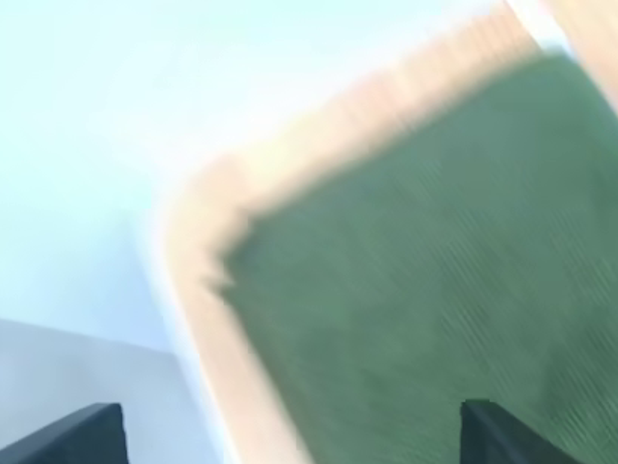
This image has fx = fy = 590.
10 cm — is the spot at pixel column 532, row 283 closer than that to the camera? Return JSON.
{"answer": false}
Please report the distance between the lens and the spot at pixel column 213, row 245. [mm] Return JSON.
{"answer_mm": 265}
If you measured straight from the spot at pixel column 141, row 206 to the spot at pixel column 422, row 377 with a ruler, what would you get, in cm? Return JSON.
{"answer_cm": 14.9}
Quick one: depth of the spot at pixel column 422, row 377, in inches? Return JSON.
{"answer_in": 9.0}
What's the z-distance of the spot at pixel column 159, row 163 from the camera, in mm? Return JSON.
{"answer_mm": 283}
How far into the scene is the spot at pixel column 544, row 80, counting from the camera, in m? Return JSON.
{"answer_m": 0.250}
